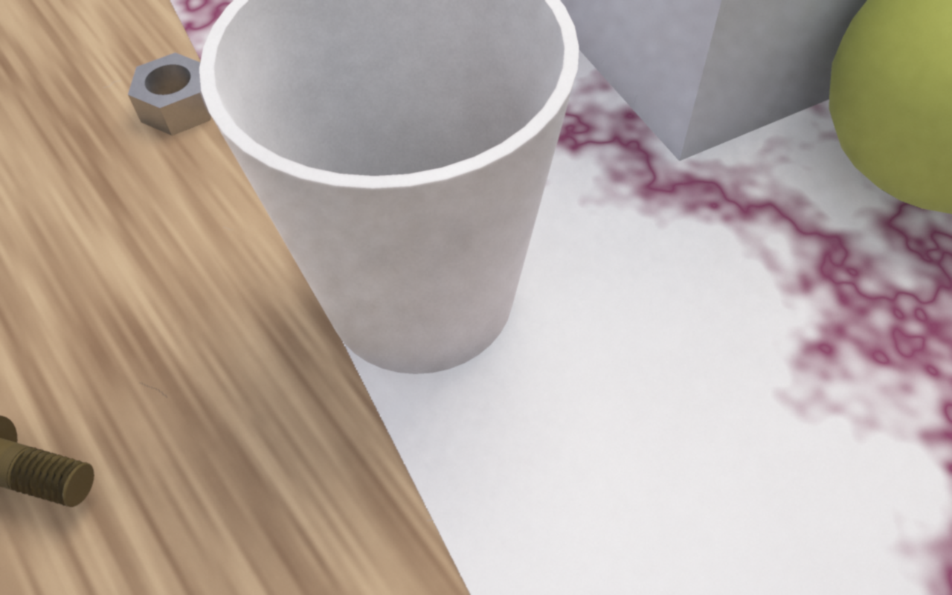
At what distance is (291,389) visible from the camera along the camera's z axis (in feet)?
0.792

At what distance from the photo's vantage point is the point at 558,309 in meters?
0.254

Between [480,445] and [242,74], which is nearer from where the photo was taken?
[242,74]

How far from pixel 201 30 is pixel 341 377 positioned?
17.4 centimetres

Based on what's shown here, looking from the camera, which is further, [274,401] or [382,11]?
[274,401]

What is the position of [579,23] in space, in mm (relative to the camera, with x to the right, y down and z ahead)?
(39, -104, 315)

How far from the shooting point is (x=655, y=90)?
0.933ft

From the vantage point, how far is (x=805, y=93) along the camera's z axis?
0.964 ft

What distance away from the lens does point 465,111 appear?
9.21 inches

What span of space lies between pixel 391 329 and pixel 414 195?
6.2 centimetres

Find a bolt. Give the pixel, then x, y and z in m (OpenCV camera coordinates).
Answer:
(42,471), at (-0.110, 0.044, 0.210)

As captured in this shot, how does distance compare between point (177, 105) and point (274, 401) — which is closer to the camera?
point (274, 401)

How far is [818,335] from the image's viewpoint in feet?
0.812

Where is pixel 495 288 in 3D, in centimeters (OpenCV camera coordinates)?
(0.5, -0.2, 21.4)

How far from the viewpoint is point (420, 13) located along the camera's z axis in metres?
0.215

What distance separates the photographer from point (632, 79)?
0.296 metres

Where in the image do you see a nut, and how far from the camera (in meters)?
(172, 106), 0.292 meters

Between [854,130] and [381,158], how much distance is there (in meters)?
0.143

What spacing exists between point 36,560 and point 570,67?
0.595ft
